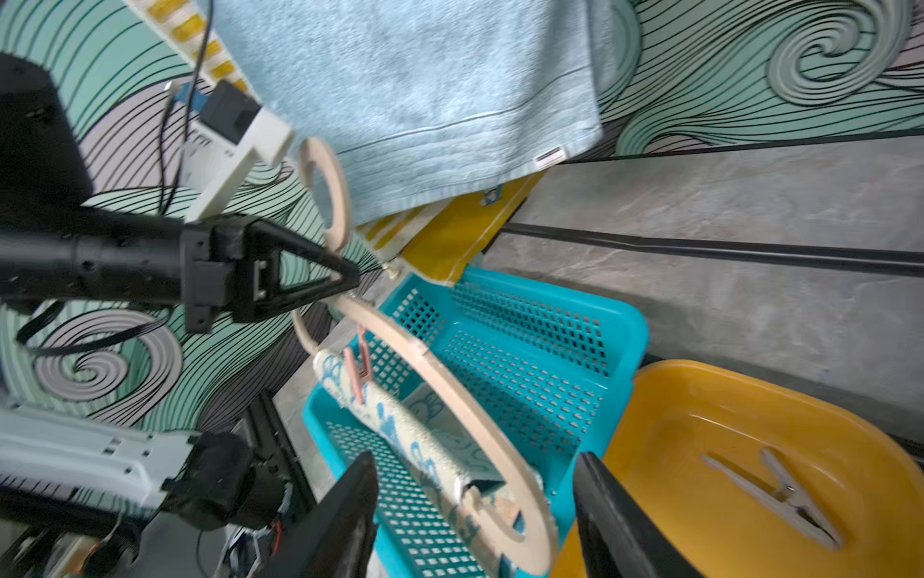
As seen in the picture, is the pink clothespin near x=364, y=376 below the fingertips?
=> No.
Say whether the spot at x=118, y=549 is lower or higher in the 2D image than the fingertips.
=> In the 2D image, the spot at x=118, y=549 appears lower than the fingertips.
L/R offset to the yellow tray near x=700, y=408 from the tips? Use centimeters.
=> Roughly 20.4 centimeters right for the yellow tray near x=700, y=408.
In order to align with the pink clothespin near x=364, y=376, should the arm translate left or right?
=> That's left.
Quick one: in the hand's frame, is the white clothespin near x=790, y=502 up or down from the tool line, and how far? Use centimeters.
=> The up/down offset of the white clothespin near x=790, y=502 from the tool axis, in the gripper's frame, is 14.4 centimeters down.
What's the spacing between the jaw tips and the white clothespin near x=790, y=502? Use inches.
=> My estimate: 11.0 inches.
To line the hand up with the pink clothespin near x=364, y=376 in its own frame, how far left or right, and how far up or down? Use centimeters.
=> Aligning the claw with the pink clothespin near x=364, y=376 in the end effector's frame takes 10.6 centimeters left and 12.8 centimeters down.
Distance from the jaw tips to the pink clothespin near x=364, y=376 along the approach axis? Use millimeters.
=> Looks like 184 millimeters.
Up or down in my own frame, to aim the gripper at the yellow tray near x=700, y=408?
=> In the gripper's own frame, pointing straight at the yellow tray near x=700, y=408 requires the gripper to move down.
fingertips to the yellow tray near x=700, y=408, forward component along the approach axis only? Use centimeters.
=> Approx. 15.3 centimeters.
